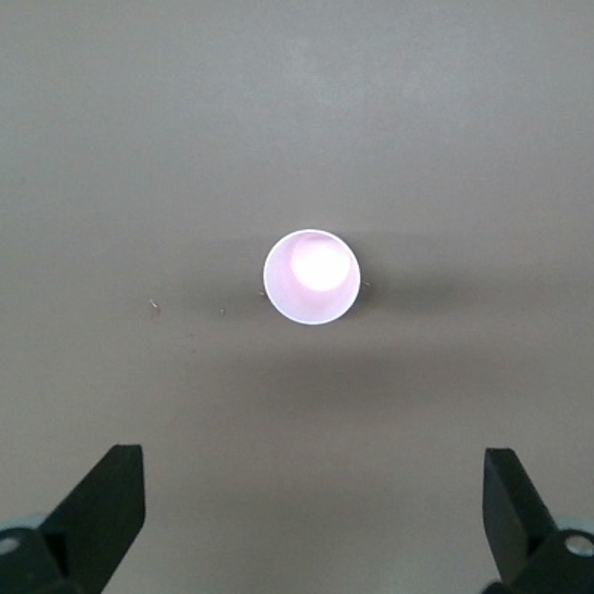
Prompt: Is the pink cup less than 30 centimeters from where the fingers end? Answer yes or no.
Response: no

